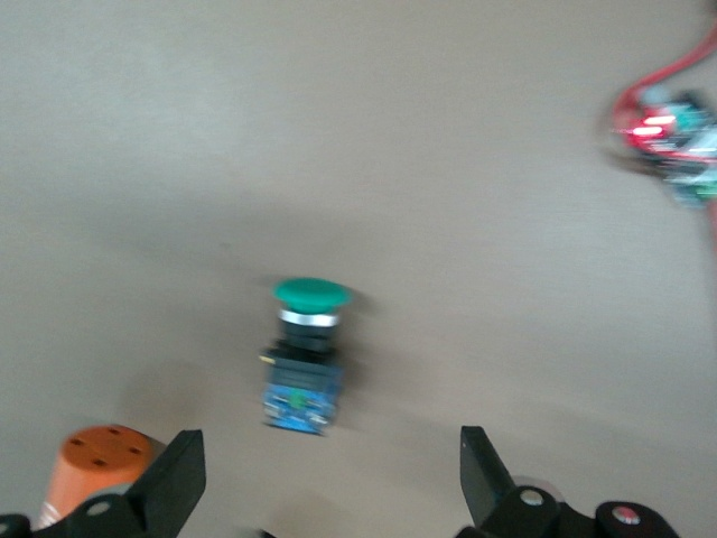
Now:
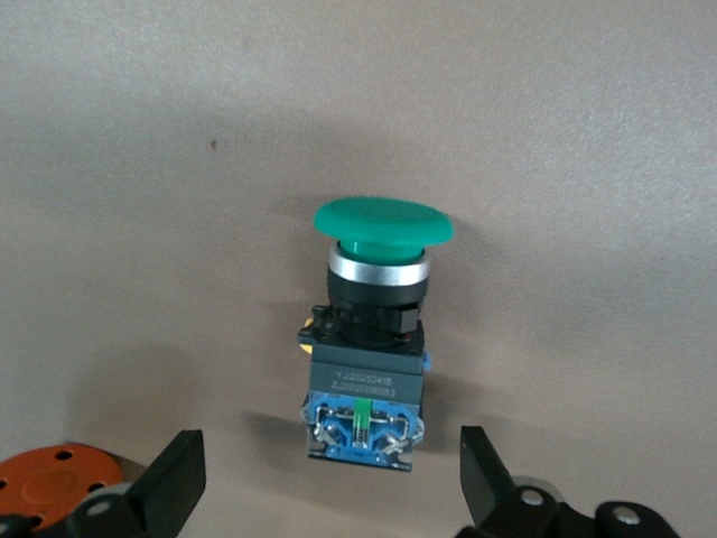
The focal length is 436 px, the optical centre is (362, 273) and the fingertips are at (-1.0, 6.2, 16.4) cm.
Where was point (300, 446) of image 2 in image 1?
[260, 417]
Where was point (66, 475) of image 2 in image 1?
[116, 441]
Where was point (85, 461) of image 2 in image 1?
[127, 436]
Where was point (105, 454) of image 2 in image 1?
[139, 433]
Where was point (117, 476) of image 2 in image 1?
[146, 447]
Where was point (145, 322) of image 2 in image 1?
[169, 346]
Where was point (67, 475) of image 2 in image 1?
[117, 441]
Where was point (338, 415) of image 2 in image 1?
[282, 399]
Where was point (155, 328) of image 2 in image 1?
[174, 351]
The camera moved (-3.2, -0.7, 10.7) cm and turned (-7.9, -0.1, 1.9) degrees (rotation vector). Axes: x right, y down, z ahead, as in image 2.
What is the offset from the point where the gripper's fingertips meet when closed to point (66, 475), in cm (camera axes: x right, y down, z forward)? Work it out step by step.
Match in image 1: (116, 441)
Lens distortion: small
Corrected for the turn = (116, 441) rotated by (7.9, 0.1, -1.9) degrees = (132, 382)
Shift in y = 382 - 475 = -93 px
Pixels from centre = 382 - 273 = 109 px
Depth = (focal length × move down - pixels from centre × move ahead) / shift = (436 × (-0.7) - 109 × 10.7) / (-93) = (-305.2 - 1166.3) / (-93) = -1471.5 / (-93) = 15.8 cm
Right of the camera ≈ -10.8 cm
Down from the camera ≈ 7.5 cm
From the fingertips = (right, down, depth) - fingertips = (-10.8, 7.5, 15.8) - (-1.0, 6.2, 16.4) = (-9.8, 1.3, -0.6) cm
Between the fingers? no
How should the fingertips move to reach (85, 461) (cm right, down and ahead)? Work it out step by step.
Match in image 1: (127, 436)
Lens distortion: small
Corrected for the turn = (127, 436) rotated by (7.9, 0.1, -1.9) degrees = (142, 378)
Shift in y = 378 - 461 = -83 px
Pixels from centre = 378 - 273 = 105 px
Depth = (focal length × move down - pixels from centre × move ahead) / shift = (436 × (-0.7) - 105 × 10.7) / (-83) = (-305.2 - 1123.5) / (-83) = -1428.7 / (-83) = 17.2 cm
Right of the camera = (x - centre x) × depth / focal length = (85 - 362) × 17.2 / 436 = -10.9 cm
Down from the camera = (y - centre y) × depth / focal length = (461 - 273) × 17.2 / 436 = 7.4 cm
From the fingertips = (right, down, depth) - fingertips = (-10.9, 7.4, 17.2) - (-1.0, 6.2, 16.4) = (-9.9, 1.2, 0.8) cm
Between the fingers? no
